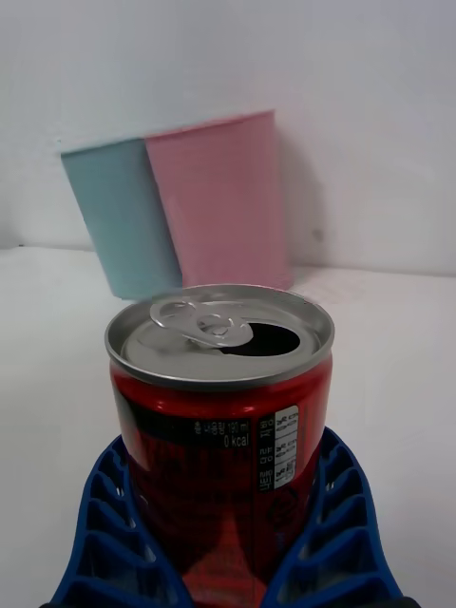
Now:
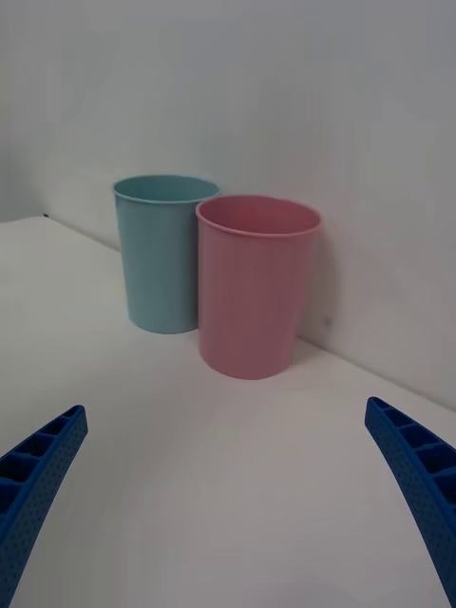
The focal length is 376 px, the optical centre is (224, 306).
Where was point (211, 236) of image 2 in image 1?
[161, 150]
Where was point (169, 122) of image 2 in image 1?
[106, 90]
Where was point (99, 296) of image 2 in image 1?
[81, 287]
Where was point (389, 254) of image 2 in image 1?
[357, 128]
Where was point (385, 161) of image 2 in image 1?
[322, 25]
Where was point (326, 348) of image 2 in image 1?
[326, 264]
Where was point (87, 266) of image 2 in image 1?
[67, 269]
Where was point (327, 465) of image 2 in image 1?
[354, 355]
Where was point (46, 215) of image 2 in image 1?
[21, 245]
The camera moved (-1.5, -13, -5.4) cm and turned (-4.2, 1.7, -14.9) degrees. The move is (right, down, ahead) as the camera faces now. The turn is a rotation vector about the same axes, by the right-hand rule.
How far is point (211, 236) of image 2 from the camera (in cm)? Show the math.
In image 1: (161, 150)
Lens distortion: small
Corrected for the turn = (161, 150) rotated by (4.2, -1.7, 14.9) degrees = (195, 103)
Parallax in y = 103 - 236 = -133 px
Pixels from centre = 103 - 306 = -203 px
Depth = (focal length * move down - pixels from centre * move ahead) / parallax = (376 * (-13) - (-203) * (-5.4)) / (-133) = (-4888 - 1096.2) / (-133) = -5984.2 / (-133) = 45.0 cm
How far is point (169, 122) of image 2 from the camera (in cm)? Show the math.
In image 1: (106, 90)
Lens distortion: too large to triangulate
Depth ≈ 64.0 cm
